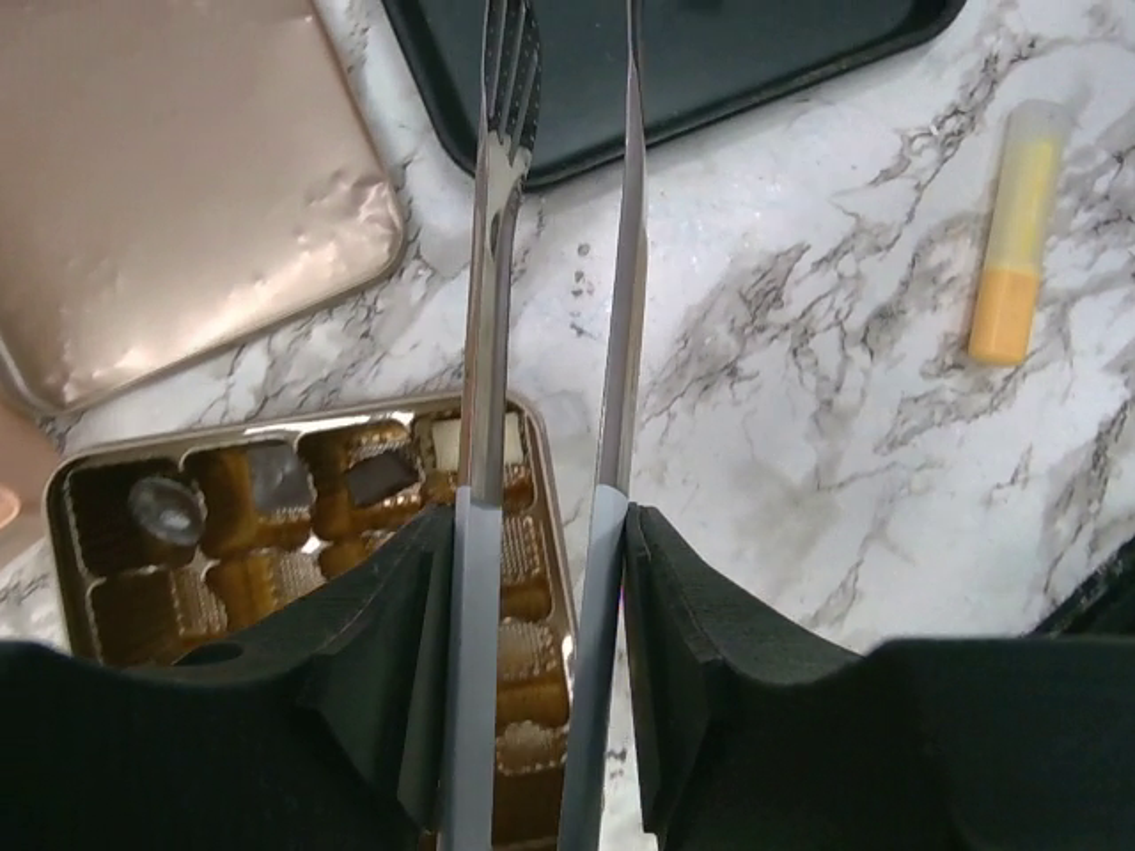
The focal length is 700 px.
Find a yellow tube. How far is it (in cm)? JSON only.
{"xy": [1038, 124], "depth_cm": 30.5}
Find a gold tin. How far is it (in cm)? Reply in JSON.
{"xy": [270, 509], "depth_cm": 28.7}
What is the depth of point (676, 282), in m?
0.313
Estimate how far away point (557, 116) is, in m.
0.306
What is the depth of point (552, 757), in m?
0.277
